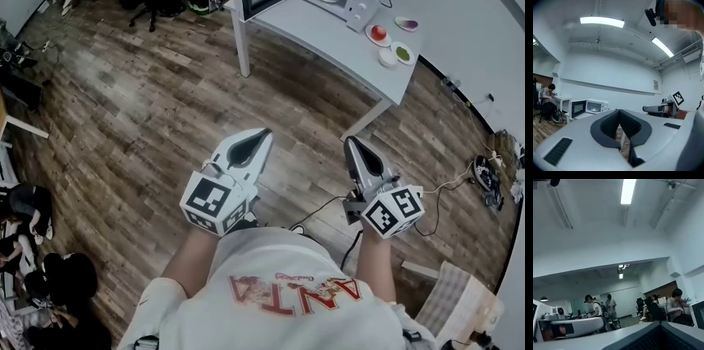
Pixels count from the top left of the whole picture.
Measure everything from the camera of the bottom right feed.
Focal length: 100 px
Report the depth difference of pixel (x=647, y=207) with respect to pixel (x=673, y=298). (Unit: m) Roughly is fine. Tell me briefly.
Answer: The distance from the camera to pixel (x=647, y=207) exceeds that to pixel (x=673, y=298) by 0.6 meters.
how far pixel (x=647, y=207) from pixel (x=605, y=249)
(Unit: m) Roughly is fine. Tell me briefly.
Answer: Pixel (x=605, y=249) lies at a distance from pixel (x=647, y=207) of about 1.5 meters.
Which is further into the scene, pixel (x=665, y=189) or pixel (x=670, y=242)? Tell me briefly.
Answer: Between pixel (x=665, y=189) and pixel (x=670, y=242), the greater distance from the camera belongs to pixel (x=670, y=242).
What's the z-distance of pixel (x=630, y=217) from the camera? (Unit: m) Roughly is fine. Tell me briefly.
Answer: In this image, the depth of pixel (x=630, y=217) is roughly 2.8 meters.
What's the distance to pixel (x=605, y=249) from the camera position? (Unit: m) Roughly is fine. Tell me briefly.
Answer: The depth of pixel (x=605, y=249) is 2.9 meters.
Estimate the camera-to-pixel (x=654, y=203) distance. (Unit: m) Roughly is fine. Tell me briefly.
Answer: Relative to the camera, pixel (x=654, y=203) sits at a depth of 2.4 meters.
